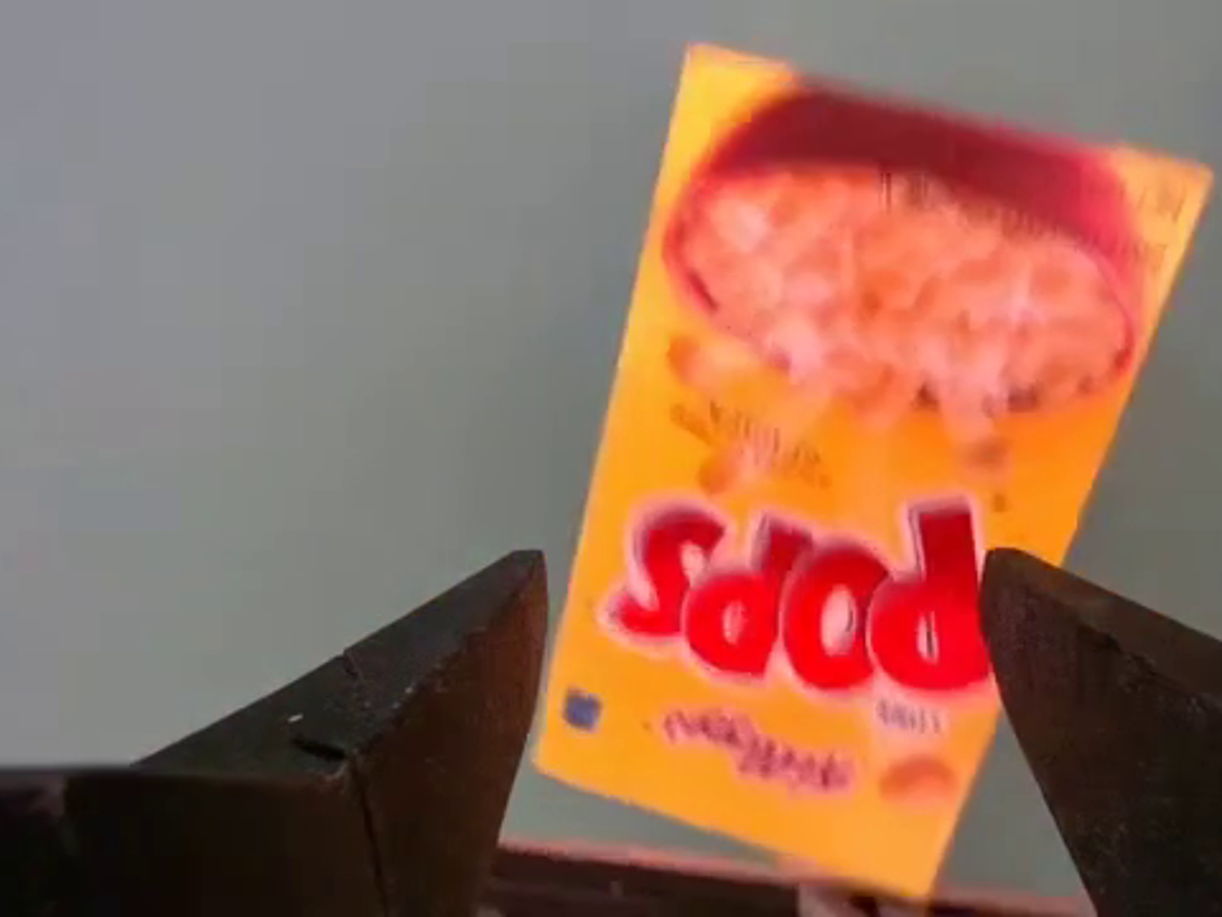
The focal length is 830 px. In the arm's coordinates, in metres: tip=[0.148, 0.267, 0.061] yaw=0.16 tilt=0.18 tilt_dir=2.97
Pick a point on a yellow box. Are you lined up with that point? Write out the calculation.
Yellow box: pixel (877, 459)
Spot straight below the gripper: (797, 536)
Offset right in the picture ~ 0.011 m
Offset up in the picture ~ 0.013 m
Picture right, in the arm's axes = (cos(yaw), sin(yaw)) = (cos(0.16), sin(0.16)) = (0.987, 0.159)
Picture up, in the arm's axes = (-sin(yaw), cos(yaw)) = (-0.159, 0.987)
Move = offset right * picture right + offset up * picture up = 0.011 * (0.987, 0.159) + 0.013 * (-0.159, 0.987) = (0.009, 0.015) m
Target = tip + move = (0.148, 0.267) + (0.009, 0.015) = (0.157, 0.282) m
Distance to move = sqrt(0.009**2 + 0.015**2) = 0.017 m
Lined up (within 0.02 m)? 0.017 < 0.02, so yes
